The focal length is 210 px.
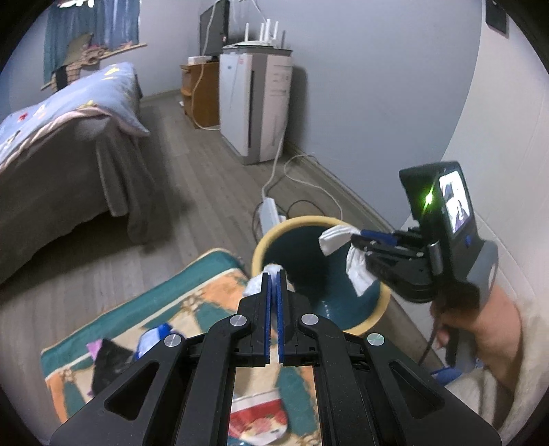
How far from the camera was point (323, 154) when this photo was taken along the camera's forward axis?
3.051 feet

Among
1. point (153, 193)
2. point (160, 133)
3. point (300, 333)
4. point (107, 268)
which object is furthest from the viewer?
point (160, 133)

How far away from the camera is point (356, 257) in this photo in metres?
0.27

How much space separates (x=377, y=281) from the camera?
36.8cm

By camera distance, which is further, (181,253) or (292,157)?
(292,157)

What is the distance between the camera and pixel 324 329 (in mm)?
70

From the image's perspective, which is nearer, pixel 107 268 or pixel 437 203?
pixel 437 203

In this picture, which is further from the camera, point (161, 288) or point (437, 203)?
point (161, 288)

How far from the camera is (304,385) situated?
0.24m

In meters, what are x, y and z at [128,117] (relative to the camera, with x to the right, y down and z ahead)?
(-0.471, -0.350, 0.495)

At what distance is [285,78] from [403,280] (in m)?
0.97

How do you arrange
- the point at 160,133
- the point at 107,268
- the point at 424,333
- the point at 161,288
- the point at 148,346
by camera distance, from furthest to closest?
the point at 160,133 > the point at 107,268 > the point at 424,333 > the point at 161,288 > the point at 148,346

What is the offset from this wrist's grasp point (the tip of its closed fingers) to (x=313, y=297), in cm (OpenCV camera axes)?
(11.3, 17.1, 44.7)

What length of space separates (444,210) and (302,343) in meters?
0.12

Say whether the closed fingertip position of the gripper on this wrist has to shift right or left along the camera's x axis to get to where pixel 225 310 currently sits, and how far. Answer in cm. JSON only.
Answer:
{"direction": "left", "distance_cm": 7.9}

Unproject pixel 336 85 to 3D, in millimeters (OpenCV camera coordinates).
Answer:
(248, -565, 690)

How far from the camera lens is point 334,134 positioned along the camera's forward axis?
0.82m

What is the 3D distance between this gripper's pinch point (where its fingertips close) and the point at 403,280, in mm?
103

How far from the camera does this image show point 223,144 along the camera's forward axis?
119.8cm

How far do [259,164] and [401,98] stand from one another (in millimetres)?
751

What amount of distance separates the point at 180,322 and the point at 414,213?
0.34 metres

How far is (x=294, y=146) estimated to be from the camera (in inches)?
42.82

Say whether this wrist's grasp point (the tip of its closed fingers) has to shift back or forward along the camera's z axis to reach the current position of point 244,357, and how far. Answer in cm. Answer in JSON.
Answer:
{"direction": "back", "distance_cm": 6.8}

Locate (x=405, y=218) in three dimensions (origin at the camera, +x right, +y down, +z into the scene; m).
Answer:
(0.473, -0.028, 0.661)

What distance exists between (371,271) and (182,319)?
28.7 cm

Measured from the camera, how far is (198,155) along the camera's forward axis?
1.10 metres

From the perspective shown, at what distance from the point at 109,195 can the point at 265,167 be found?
2.441 feet
